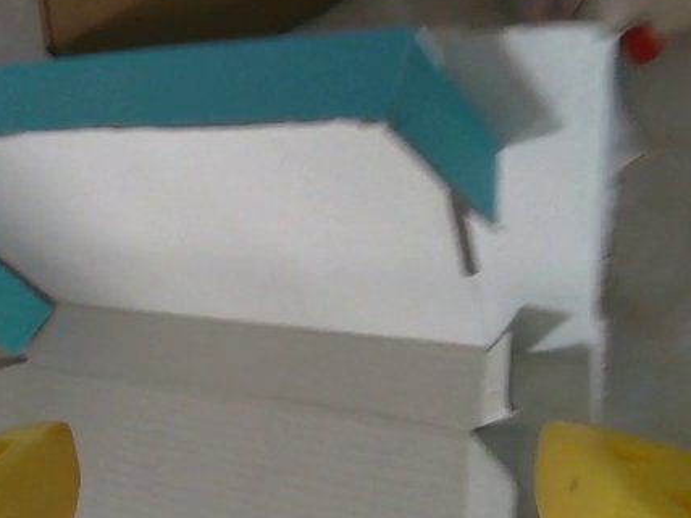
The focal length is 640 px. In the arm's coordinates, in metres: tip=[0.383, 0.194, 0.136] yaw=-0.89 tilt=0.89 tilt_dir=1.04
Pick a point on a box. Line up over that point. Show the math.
Box: at (255, 192)
Spot straight below the gripper: (465, 454)
Error right in the picture ≈ -0.035 m
Error up in the picture ≈ 0.065 m
Picture right, in the arm's axes = (cos(yaw), sin(yaw)) = (cos(-0.89), sin(-0.89)) = (0.629, -0.777)
Picture up, in the arm's axes = (-sin(yaw), cos(yaw)) = (0.777, 0.629)
Move = error right · picture right + error up · picture up = -0.035 · (0.629, -0.777) + 0.065 · (0.777, 0.629) = (0.028, 0.068) m
New position = tip + move = (0.383, 0.194) + (0.028, 0.068) = (0.411, 0.262) m
Length of the move = √(0.028² + 0.068²) = 0.074 m
Lined up already (within 0.02 m)? 0.074 ≥ 0.02, so no
